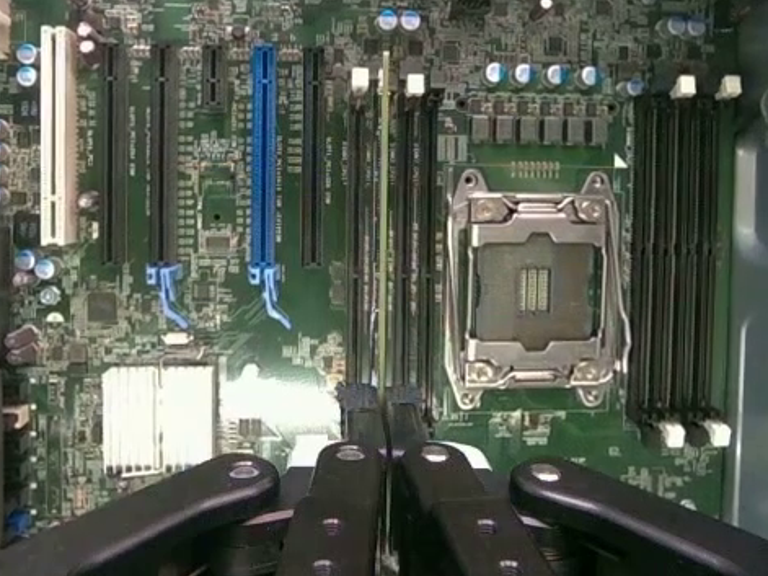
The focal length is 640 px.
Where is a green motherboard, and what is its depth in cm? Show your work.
Location: (145, 307)
Edge pixels: (14, 227), (640, 218)
Size in the image = √((640 - 14)² + (227 - 218)²) = 626 px
True size ≈ 26.3 cm
Depth = focal length · true size / size in the image = 640 · 26.3 / 626 = 26.9 cm
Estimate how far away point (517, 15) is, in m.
0.275
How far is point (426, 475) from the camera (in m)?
0.102
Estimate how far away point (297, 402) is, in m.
0.273
